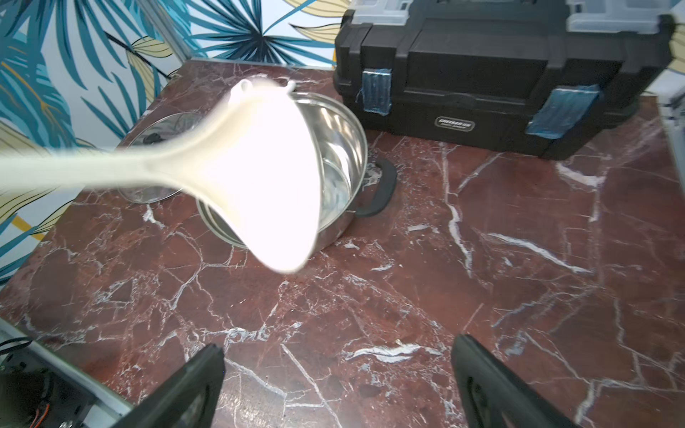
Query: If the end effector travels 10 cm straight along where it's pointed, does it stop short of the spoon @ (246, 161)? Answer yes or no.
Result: no
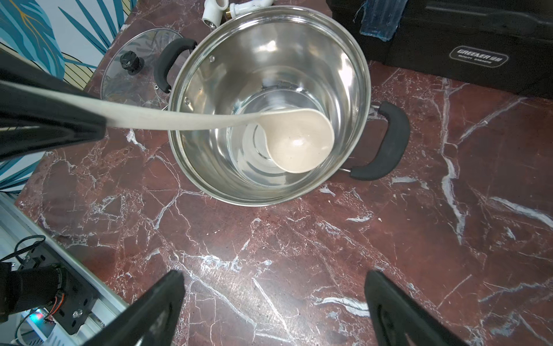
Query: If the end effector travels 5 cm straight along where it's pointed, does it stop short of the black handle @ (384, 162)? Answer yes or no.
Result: yes
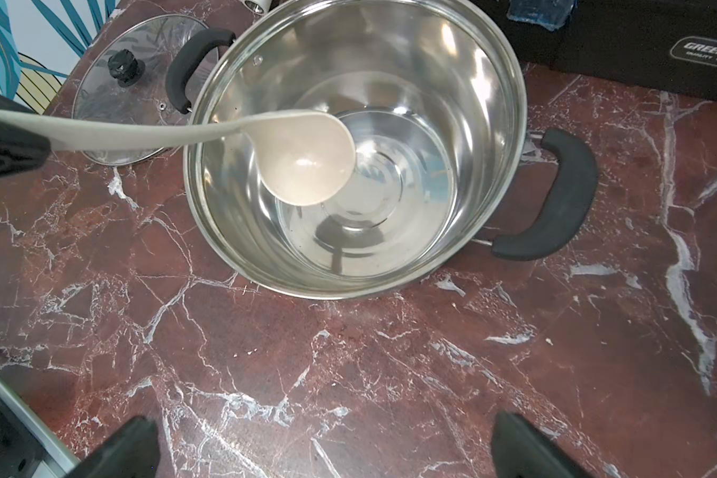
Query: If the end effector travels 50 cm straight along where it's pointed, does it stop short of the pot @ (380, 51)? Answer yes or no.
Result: no
